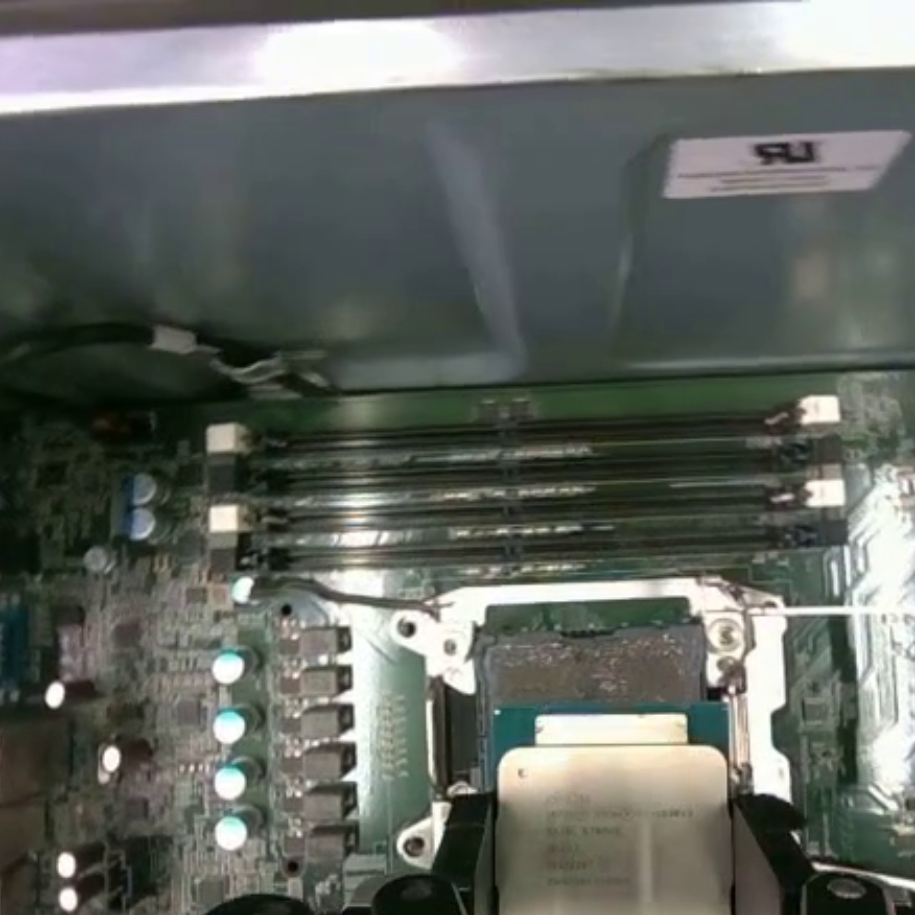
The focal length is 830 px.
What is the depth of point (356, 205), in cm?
12.0
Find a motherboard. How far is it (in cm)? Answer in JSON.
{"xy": [283, 621], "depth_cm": 21.8}
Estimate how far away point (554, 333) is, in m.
0.185
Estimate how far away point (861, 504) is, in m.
0.218
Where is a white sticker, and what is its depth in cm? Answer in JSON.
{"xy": [815, 161], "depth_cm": 11.2}
